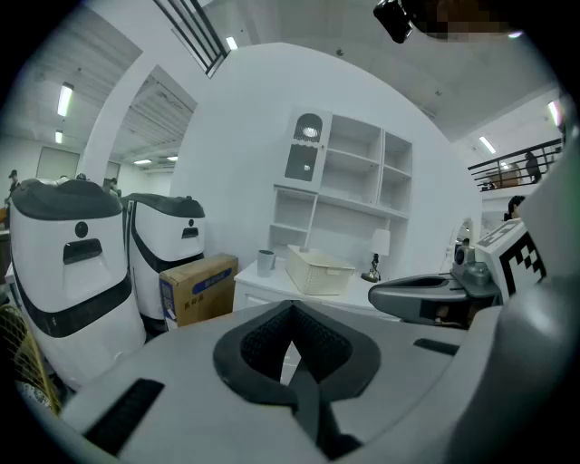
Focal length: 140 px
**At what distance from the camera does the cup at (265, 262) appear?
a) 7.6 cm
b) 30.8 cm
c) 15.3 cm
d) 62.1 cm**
d)

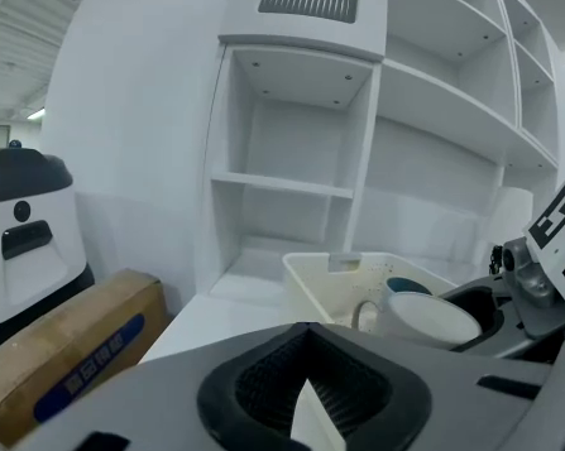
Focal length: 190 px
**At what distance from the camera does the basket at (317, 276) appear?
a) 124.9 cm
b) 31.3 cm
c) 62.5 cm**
b)

